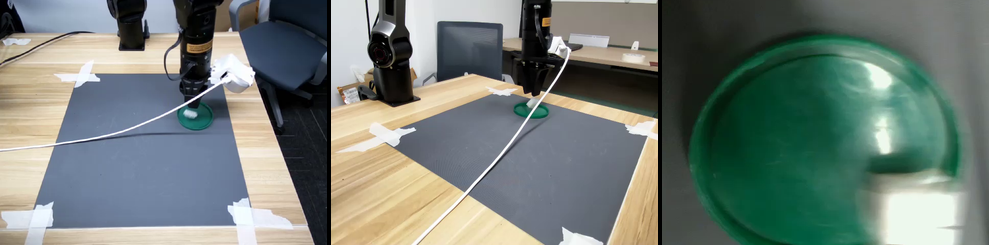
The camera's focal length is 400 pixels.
The straight-line distance between the white terminal @ <916, 222> and point <673, 121> is 8.8 cm.
The white terminal @ <916, 222> sits 13.9 cm from the camera.
From where the picture was taken, the green lid @ <806, 158> is about 13.1 cm away.
The distance between the lens and point <861, 97> is 12.3 cm.
The distance separating the green lid @ <806, 158> and point <861, 97> is roughly 2.8 cm.
